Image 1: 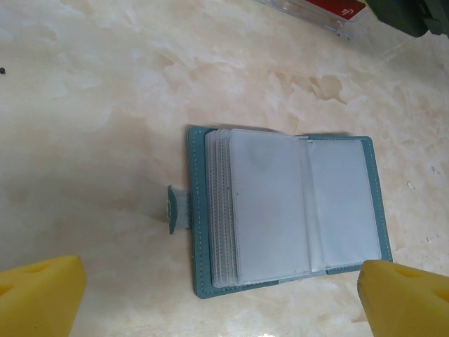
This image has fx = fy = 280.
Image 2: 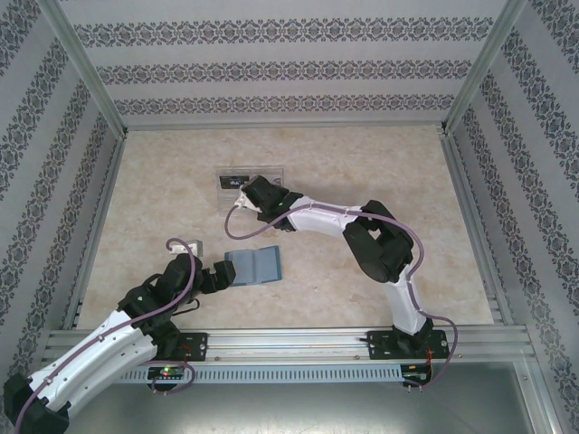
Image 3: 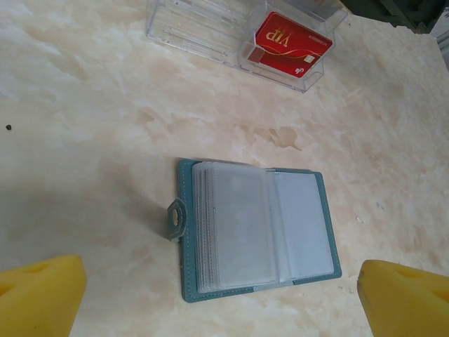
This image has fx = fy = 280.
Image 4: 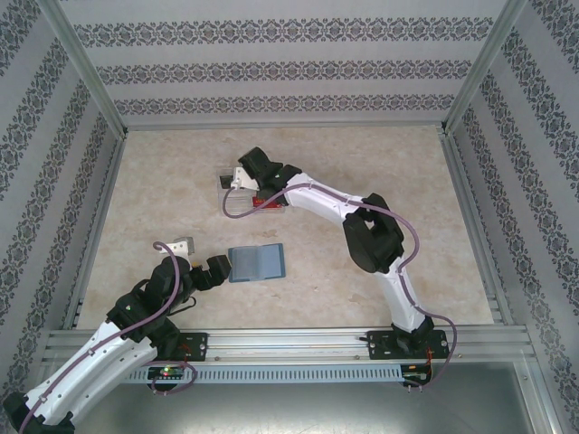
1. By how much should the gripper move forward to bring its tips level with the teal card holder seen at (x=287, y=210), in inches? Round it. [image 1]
3 inches
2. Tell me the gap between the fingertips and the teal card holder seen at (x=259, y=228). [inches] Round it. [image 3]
5 inches
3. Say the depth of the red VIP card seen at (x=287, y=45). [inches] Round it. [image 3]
11 inches
